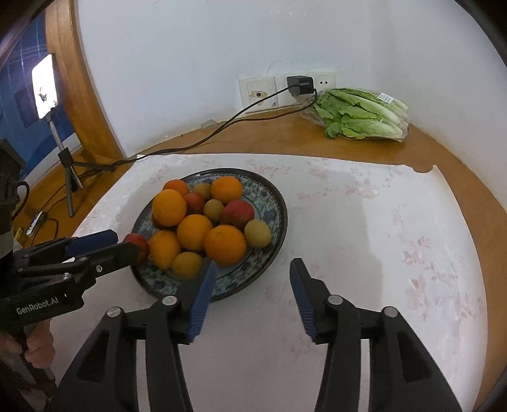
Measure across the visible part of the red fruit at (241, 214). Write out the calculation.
Real span ≈ 2.9 cm
Endpoints: (224, 208), (252, 219)
Apparent span = sqrt((252 - 224)^2 + (219 - 208)^2) = 30 px
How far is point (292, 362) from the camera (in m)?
0.11
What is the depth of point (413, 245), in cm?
14.8
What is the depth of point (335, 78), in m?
0.42
